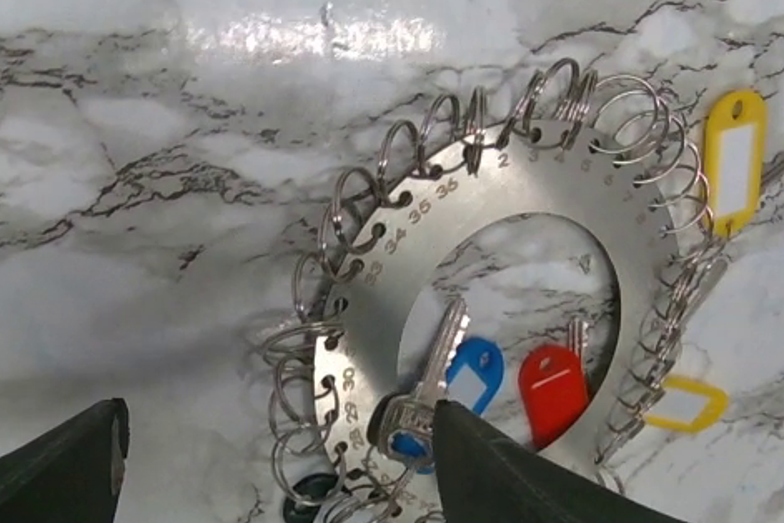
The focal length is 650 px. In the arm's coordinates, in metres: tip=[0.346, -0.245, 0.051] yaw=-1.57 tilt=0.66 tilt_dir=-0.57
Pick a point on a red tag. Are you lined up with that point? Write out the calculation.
Red tag: at (555, 393)
Spot straight below the gripper: (233, 365)
Offset right in the image ≈ 0.113 m
Offset up in the image ≈ -0.026 m
Image right, in the arm's axes = (cos(yaw), sin(yaw)) = (cos(-1.57), sin(-1.57)) = (0.001, -1.000)
Image up, in the arm's axes = (-sin(yaw), cos(yaw)) = (1.000, 0.001)
Move = offset right * image right + offset up * image up = 0.113 * (0.001, -1.000) + (-0.026) * (1.000, 0.001) = (-0.026, -0.113) m
New position = tip + move = (0.346, -0.245) + (-0.026, -0.113) = (0.320, -0.358) m
Length of the move = sqrt((-0.026)^2 + (-0.113)^2) = 0.116 m
Lined up (within 0.02 m)? 0.116 >= 0.02, so no
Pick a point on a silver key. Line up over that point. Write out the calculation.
Silver key: at (406, 427)
Spot straight below the gripper: (233, 365)
Offset right in the image ≈ 0.053 m
Offset up in the image ≈ -0.027 m
Image right, in the arm's axes = (cos(yaw), sin(yaw)) = (cos(-1.57), sin(-1.57)) = (0.001, -1.000)
Image up, in the arm's axes = (-sin(yaw), cos(yaw)) = (1.000, 0.001)
Move = offset right * image right + offset up * image up = 0.053 * (0.001, -1.000) + (-0.027) * (1.000, 0.001) = (-0.027, -0.053) m
New position = tip + move = (0.346, -0.245) + (-0.027, -0.053) = (0.319, -0.298) m
Length of the move = sqrt((-0.027)^2 + (-0.053)^2) = 0.059 m
Already lined up (within 0.02 m)? 0.059 >= 0.02, so no
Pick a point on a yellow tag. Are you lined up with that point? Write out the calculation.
Yellow tag: at (736, 127)
Spot straight below the gripper: (233, 365)
Offset right in the image ≈ 0.174 m
Offset up in the image ≈ 0.061 m
Image right, in the arm's axes = (cos(yaw), sin(yaw)) = (cos(-1.57), sin(-1.57)) = (0.001, -1.000)
Image up, in the arm's axes = (-sin(yaw), cos(yaw)) = (1.000, 0.001)
Move = offset right * image right + offset up * image up = 0.174 * (0.001, -1.000) + 0.061 * (1.000, 0.001) = (0.061, -0.174) m
New position = tip + move = (0.346, -0.245) + (0.061, -0.174) = (0.407, -0.419) m
Length of the move = sqrt(0.061^2 + (-0.174)^2) = 0.184 m
Lined up (within 0.02 m)? 0.184 >= 0.02, so no
